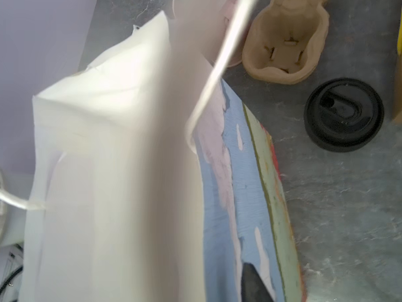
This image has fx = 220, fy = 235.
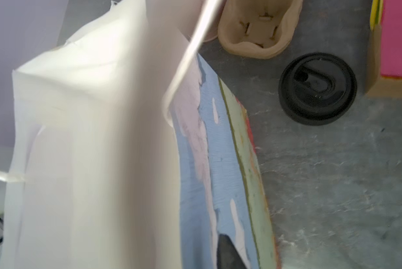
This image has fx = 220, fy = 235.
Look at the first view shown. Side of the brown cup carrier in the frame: right.
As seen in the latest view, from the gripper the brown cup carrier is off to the right.
